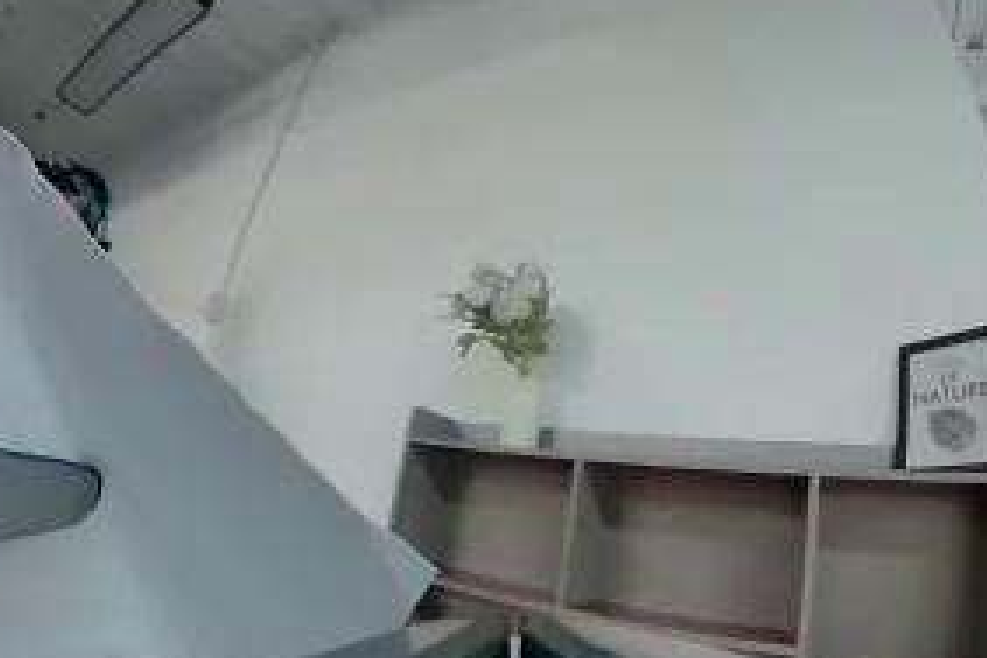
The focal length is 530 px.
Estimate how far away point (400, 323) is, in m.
1.222
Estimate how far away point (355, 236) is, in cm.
142.6
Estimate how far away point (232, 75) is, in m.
2.319
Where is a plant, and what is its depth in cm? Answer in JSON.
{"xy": [498, 306], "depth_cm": 88.9}
